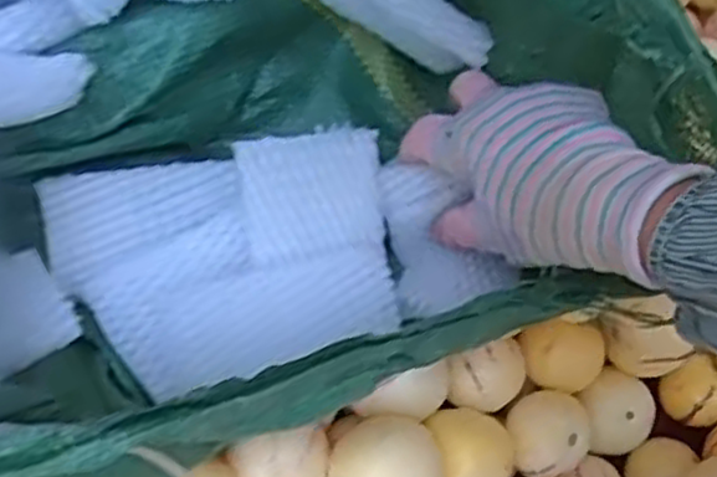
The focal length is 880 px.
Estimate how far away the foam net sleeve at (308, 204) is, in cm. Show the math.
Edges: (241, 196), (379, 196)
Physical span ≈ 6.2 cm
Span in pixels = 379 − 241 = 138 px
Distance from the camera = focal length × physical span / span in pixels = 880 × 6.2 / 138 = 39.5 cm
